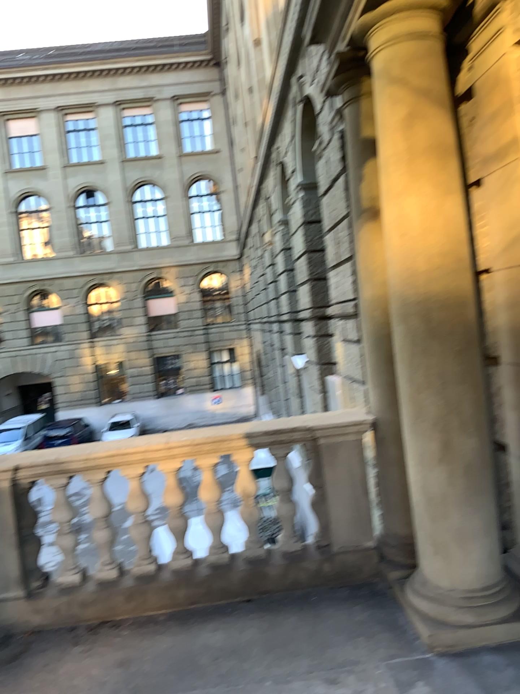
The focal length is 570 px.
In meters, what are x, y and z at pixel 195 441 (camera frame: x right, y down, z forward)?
(-0.38, 0.61, 3.44)

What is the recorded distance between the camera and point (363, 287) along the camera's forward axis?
139 inches

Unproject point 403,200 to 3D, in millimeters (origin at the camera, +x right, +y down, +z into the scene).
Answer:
(703, -673, 2789)

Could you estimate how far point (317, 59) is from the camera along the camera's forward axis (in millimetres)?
3836

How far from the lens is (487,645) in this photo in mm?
2701

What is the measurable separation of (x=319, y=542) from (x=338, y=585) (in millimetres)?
265

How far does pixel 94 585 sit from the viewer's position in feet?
11.4

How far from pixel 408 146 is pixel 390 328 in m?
0.93

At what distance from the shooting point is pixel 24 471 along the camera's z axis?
3346mm

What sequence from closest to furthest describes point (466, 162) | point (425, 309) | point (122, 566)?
point (425, 309)
point (466, 162)
point (122, 566)

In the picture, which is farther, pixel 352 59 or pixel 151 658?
pixel 352 59

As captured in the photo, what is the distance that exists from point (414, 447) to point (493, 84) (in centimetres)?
185

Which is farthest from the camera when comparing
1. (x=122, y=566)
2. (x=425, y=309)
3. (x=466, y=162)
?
(x=122, y=566)

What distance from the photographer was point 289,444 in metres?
3.50

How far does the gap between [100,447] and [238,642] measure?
4.42 feet

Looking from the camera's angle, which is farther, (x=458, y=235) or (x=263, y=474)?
(x=263, y=474)

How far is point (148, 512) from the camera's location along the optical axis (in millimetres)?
3508

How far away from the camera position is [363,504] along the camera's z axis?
353 cm

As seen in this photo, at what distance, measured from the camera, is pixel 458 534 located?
2797mm

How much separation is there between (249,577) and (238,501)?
45cm

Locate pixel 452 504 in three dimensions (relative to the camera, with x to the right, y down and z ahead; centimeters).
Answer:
(94, 80, 279)

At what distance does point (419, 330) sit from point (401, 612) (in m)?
1.50

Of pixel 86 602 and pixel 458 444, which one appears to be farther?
pixel 86 602
